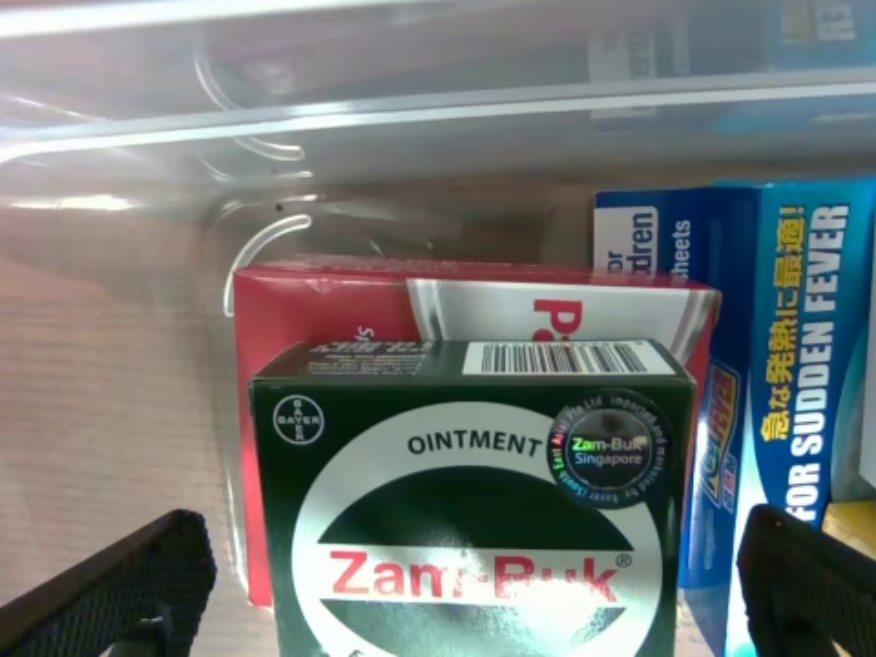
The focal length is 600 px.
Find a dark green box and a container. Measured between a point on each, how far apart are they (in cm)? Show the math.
Dark green box: pixel (475, 458), depth ≈ 8.4 cm
Container: pixel (134, 145), depth ≈ 13.9 cm
Difference in the image plane ≈ 10.1 cm
Depth difference = 13.9 - 8.4 = 5.5 cm
Distance = √(difference in the image plane² + depth difference²) = √(10.1² + 5.5²) = 11.5 cm
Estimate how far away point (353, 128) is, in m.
0.136
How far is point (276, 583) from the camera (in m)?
0.091
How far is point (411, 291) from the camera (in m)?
0.106
